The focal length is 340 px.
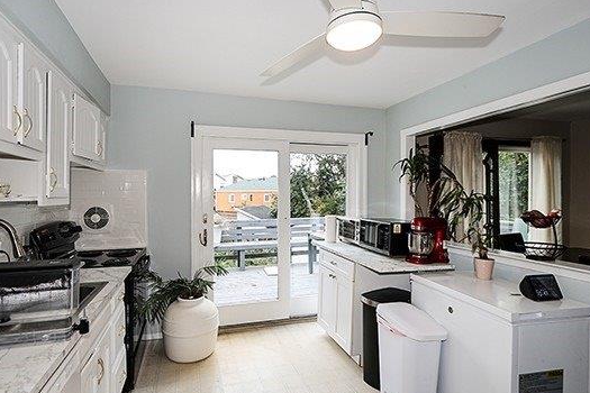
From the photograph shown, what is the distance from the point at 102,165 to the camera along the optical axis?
295 cm

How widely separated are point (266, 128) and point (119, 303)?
216cm

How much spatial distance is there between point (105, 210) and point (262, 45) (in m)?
2.09

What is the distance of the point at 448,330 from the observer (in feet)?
6.52

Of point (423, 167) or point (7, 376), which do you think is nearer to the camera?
point (7, 376)

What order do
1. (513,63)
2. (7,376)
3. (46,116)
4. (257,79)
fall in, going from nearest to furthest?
1. (7,376)
2. (46,116)
3. (513,63)
4. (257,79)

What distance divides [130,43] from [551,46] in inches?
108

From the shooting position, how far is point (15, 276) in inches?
47.5

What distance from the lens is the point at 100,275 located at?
2118 millimetres

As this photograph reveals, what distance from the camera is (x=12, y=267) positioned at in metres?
1.20

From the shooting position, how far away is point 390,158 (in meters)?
3.85

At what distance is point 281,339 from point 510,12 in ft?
10.0

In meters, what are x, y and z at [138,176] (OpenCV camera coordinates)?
(-1.48, -0.18, 3.20)

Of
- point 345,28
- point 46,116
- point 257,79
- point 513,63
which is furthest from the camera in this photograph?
point 257,79

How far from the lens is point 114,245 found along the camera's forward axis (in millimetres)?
3139

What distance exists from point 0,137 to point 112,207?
2.03 m

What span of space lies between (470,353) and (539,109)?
1.84m

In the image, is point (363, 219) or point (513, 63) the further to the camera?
point (363, 219)

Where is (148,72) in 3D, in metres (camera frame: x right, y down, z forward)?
(-1.23, -1.05, 2.86)

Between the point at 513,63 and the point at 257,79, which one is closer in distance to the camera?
the point at 513,63

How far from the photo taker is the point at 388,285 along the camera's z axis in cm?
272

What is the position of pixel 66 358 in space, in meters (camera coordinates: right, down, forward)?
(-0.80, 0.57, 1.18)

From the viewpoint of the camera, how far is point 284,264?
3.65 meters
